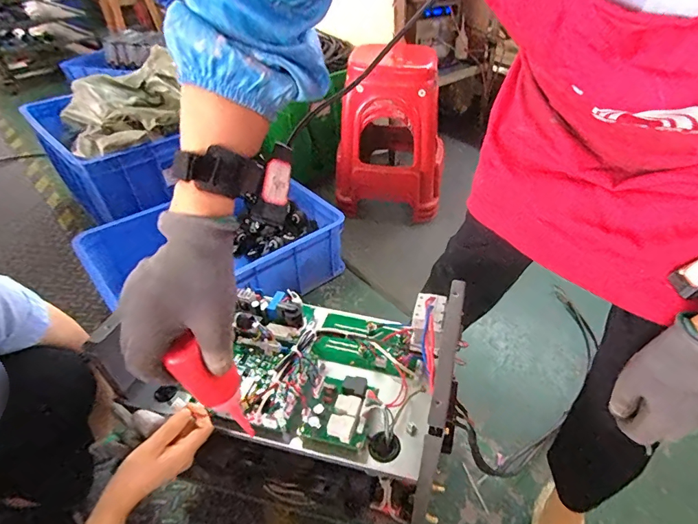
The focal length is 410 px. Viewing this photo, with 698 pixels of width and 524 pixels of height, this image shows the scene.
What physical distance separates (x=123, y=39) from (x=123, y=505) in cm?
254.0

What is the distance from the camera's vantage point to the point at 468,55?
6.070 ft

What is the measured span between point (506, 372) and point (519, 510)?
1.040 ft

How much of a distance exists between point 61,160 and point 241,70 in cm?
116.9

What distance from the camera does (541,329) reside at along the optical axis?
1050mm

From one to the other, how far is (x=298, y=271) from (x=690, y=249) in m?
0.91

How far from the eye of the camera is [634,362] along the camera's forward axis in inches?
15.83

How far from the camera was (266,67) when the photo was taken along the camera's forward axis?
311mm

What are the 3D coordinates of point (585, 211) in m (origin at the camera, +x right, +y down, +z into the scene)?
(0.279, -0.059, 0.459)

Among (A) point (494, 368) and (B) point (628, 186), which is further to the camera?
(A) point (494, 368)

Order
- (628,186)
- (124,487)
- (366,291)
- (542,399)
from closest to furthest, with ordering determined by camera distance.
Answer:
(628,186) → (124,487) → (542,399) → (366,291)

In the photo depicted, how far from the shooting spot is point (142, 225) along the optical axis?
1.24 metres

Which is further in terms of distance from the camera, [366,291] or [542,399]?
[366,291]

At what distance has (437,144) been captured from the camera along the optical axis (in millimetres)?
1361

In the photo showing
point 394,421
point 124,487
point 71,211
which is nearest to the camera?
point 124,487

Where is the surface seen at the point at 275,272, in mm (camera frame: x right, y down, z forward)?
(-187, 29, 1107)

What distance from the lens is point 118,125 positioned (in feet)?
4.21

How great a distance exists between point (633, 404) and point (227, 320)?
411mm

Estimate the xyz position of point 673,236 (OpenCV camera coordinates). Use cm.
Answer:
(33.1, -2.6, 38.7)

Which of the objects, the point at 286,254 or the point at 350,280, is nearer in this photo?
the point at 286,254

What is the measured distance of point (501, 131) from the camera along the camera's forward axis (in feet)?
1.78

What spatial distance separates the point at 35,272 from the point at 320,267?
869 millimetres

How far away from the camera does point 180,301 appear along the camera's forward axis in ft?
1.07
